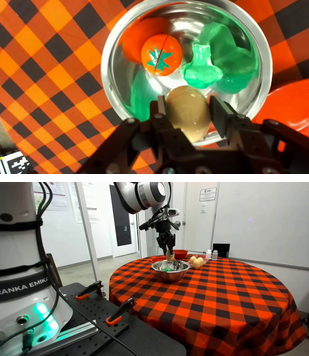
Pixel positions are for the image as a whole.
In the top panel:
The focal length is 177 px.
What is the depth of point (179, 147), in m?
0.09
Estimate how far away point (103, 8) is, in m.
0.27
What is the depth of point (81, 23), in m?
0.28
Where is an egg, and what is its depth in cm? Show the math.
Position in the image: (189, 112)
Edge pixels: (168, 93), (208, 128)
Apparent size = √((208 - 168)² + (128 - 93)²) = 53 px
Actual size ≈ 4.8 cm
Depth = focal length × actual size / apparent size = 177 × 4.8 / 53 = 16.0 cm
